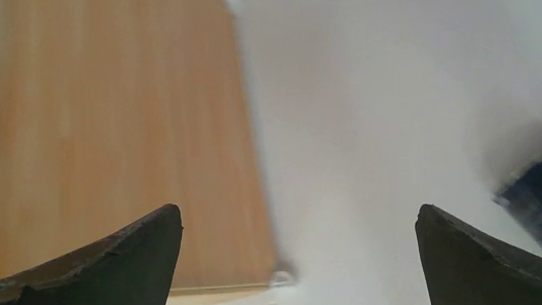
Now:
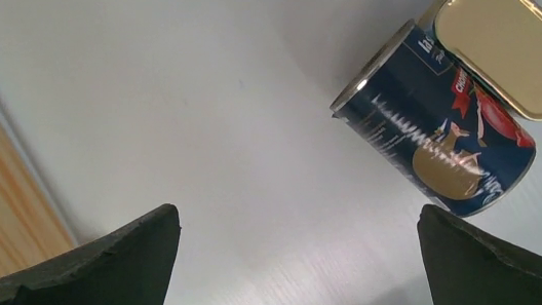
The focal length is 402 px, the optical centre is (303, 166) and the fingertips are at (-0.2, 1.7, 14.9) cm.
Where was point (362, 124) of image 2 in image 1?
[515, 204]
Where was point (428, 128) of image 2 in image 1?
out of view
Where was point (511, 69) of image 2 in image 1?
out of view
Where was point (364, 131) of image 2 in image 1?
[517, 211]
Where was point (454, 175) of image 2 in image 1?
out of view
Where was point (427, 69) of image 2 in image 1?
out of view
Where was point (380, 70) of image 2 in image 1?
[535, 164]
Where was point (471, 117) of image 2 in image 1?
out of view
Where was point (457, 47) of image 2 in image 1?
out of view
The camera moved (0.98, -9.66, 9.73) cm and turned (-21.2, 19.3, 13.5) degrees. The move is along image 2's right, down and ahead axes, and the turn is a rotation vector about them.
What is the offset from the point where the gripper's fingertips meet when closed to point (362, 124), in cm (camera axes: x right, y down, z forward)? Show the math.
In image 1: (515, 204)
Lens distortion: small
With the camera's turn undone = (515, 204) rotated by (21.2, -19.3, -13.5) degrees = (355, 23)
Disparity in y = 23 - 124 = -101 px
Pixels from centre = 23 - 166 = -143 px
Depth = (focal length * move down - pixels from centre * move ahead) / disparity = (402 * (-9.66) - (-143) * 9.73) / (-101) = (-3883.32 - (-1391.39)) / (-101) = -2491.93 / (-101) = 24.7 cm
Right of the camera = (x - centre x) * depth / focal length = (362 - 303) * 24.7 / 402 = 3.6 cm
Down from the camera = (y - centre y) * depth / focal length = (124 - 166) * 24.7 / 402 = -2.6 cm
Offset = (right, down, depth) - fingertips = (3.6, -2.6, 24.7) - (-0.2, 1.7, 14.9) = (3.8, -4.3, 9.8) cm
If I closed now, would that point be between the fingertips? no
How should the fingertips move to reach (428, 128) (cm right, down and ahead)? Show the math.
In image 1: out of view, so can't triangulate
Estimated depth ~ 22.7 cm
Right of the camera = (x - centre x) * depth / focal length = (428 - 303) * 22.7 / 402 = 7.1 cm
Down from the camera = (y - centre y) * depth / focal length = (128 - 166) * 22.7 / 402 = -2.1 cm
Offset = (right, down, depth) - fingertips = (7.1, -2.1, 22.7) - (-0.2, 1.7, 14.9) = (7.3, -3.8, 7.8) cm
If I closed now, would that point be between the fingertips? no
